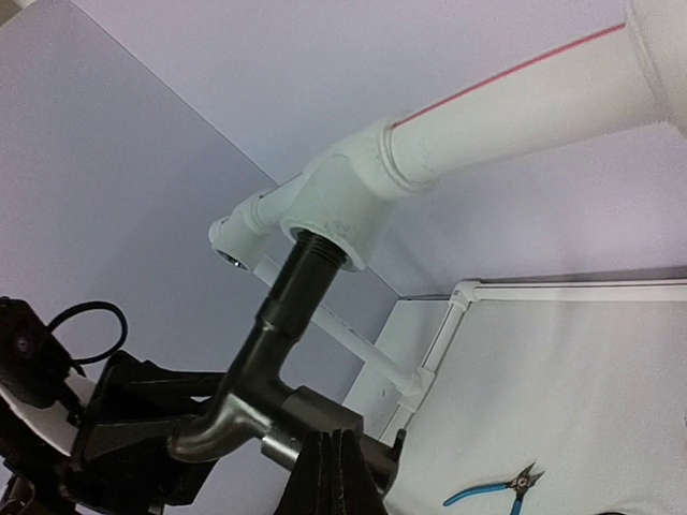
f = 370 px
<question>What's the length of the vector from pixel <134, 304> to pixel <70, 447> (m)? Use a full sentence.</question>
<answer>A string stretched from pixel <134, 304> to pixel <70, 447> would measure 0.403m.</answer>
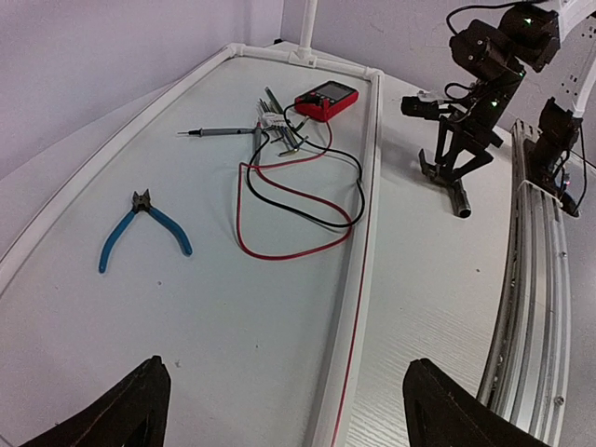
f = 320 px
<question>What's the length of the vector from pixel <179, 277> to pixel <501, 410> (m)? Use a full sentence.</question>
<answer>A string stretched from pixel <179, 277> to pixel <501, 410> would measure 0.354m.</answer>
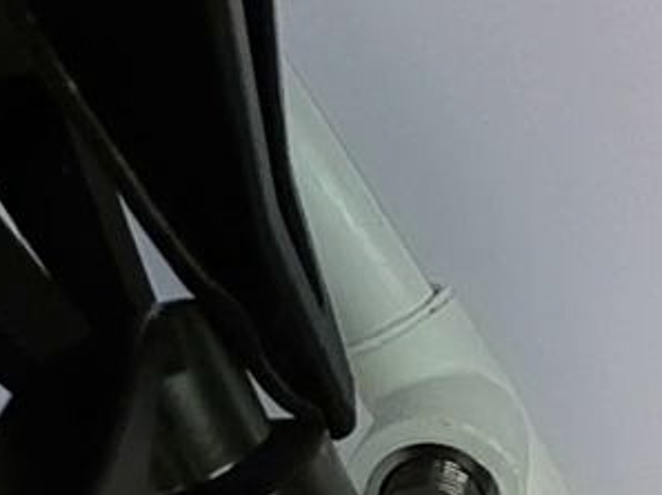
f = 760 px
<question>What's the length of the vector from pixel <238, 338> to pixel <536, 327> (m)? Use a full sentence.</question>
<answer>A string stretched from pixel <238, 338> to pixel <536, 327> would measure 0.496m.</answer>
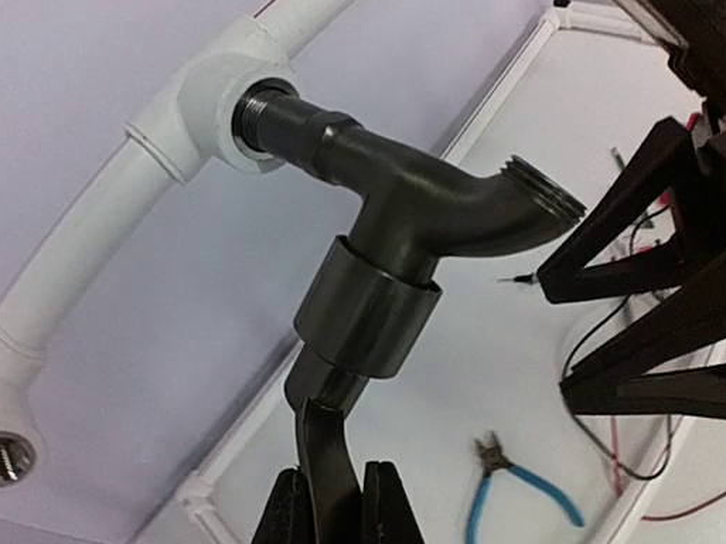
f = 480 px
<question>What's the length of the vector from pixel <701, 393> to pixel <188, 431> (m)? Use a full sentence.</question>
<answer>A string stretched from pixel <701, 393> to pixel <188, 431> would measure 0.558m.</answer>
